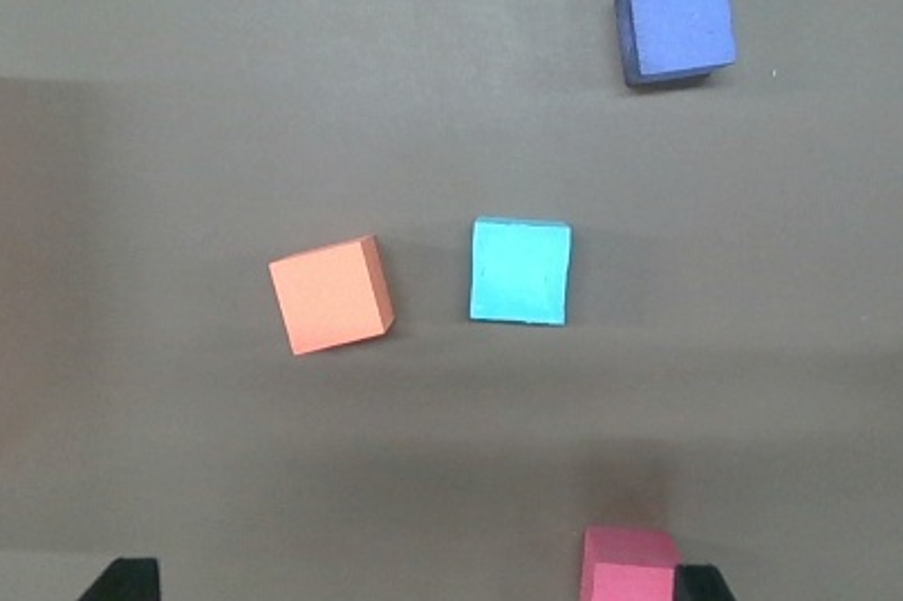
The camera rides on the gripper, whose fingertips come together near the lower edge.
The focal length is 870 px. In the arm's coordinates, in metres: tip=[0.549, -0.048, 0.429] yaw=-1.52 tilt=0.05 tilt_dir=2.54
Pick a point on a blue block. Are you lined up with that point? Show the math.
Blue block: at (520, 256)
Going straight down, the gripper lands at: (478, 276)
Gap right in the picture: about 0.027 m
Gap up in the picture: about 0.012 m
Picture right, in the arm's axes = (cos(yaw), sin(yaw)) = (cos(-1.52), sin(-1.52)) = (0.051, -0.999)
Picture up, in the arm's axes = (-sin(yaw), cos(yaw)) = (0.999, 0.051)
Move = gap right * picture right + gap up * picture up = 0.027 * (0.051, -0.999) + 0.012 * (0.999, 0.051) = (0.013, -0.026) m
Target = tip + move = (0.549, -0.048) + (0.013, -0.026) = (0.562, -0.074) m
Distance to move = sqrt(0.013^2 + (-0.026)^2) = 0.029 m
Lined up (within 0.02 m)? 0.029 >= 0.02, so no
